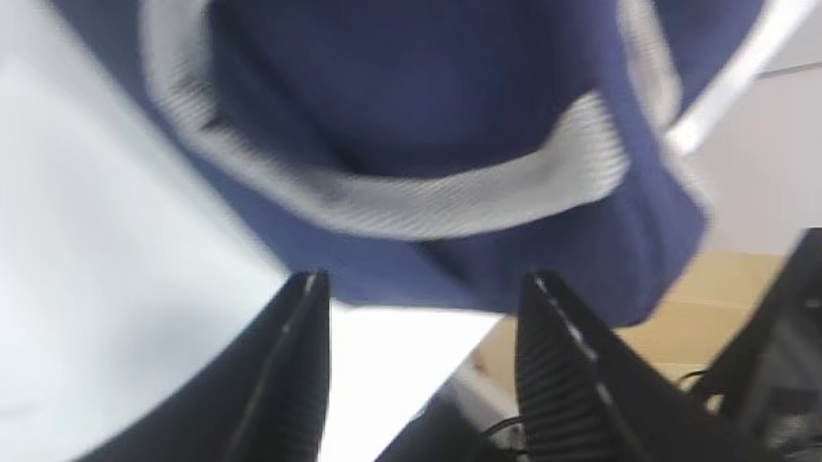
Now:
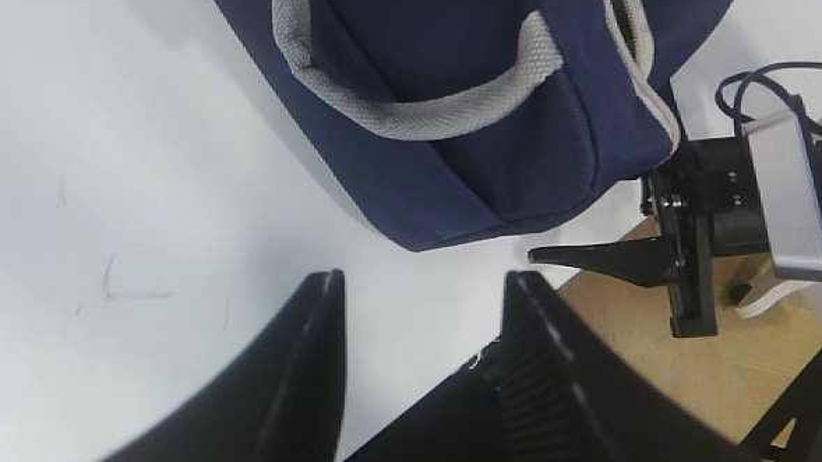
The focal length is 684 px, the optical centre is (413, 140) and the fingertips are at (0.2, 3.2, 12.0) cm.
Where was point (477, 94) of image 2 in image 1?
[480, 184]
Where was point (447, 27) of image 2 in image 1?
[428, 85]
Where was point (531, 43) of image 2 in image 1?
[583, 142]
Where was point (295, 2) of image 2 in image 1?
[187, 37]
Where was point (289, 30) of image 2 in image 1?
[181, 74]
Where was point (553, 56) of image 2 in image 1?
[615, 160]
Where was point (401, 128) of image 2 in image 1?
[363, 218]
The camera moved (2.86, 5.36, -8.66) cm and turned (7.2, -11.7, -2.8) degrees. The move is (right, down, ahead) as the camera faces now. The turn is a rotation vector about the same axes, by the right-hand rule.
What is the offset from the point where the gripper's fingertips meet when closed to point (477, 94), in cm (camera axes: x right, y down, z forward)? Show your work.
Same point in image 1: (480, 184)
Lens distortion: small
Without the rotation = (480, 184) rotated by (-7.2, 11.7, 2.8) degrees = (624, 283)
Parallax in y = 283 − 94 = 189 px
Pixels from centre = 283 − 140 = 143 px
Depth = (focal length × move down − pixels from centre × move ahead) ÷ parallax = (684 × 5.36 − 143 × (-8.66)) ÷ 189 = (3666.24 − (-1238.38)) ÷ 189 = 4904.62 ÷ 189 = 26.0 cm
Right of the camera = (x − centre x) × depth ÷ focal length = (477 − 413) × 26.0 ÷ 684 = 2.4 cm
Down from the camera = (y − centre y) × depth ÷ focal length = (94 − 140) × 26.0 ÷ 684 = -1.7 cm
From the fingertips = (right, down, depth) − fingertips = (2.4, -1.7, 26.0) − (0.2, 3.2, 12.0) = (2.2, -4.9, 14.0) cm
Would the fingertips close on that exact spot? no
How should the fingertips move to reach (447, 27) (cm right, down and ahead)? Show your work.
Same point in image 1: (428, 85)
Lens distortion: small
Without the rotation = (428, 85) rotated by (-7.2, 11.7, 2.8) degrees = (571, 175)
Parallax in y = 175 − 27 = 148 px
Pixels from centre = 175 − 140 = 35 px
Depth = (focal length × move down − pixels from centre × move ahead) ÷ parallax = (684 × 5.36 − 35 × (-8.66)) ÷ 148 = (3666.24 − (-303.1)) ÷ 148 = 3969.34 ÷ 148 = 26.8 cm
Right of the camera = (x − centre x) × depth ÷ focal length = (447 − 413) × 26.8 ÷ 684 = 1.3 cm
Down from the camera = (y − centre y) × depth ÷ focal length = (27 − 140) × 26.8 ÷ 684 = -4.4 cm
From the fingertips = (right, down, depth) − fingertips = (1.3, -4.4, 26.8) − (0.2, 3.2, 12.0) = (1.1, -7.6, 14.8) cm
Would the fingertips close on that exact spot? no
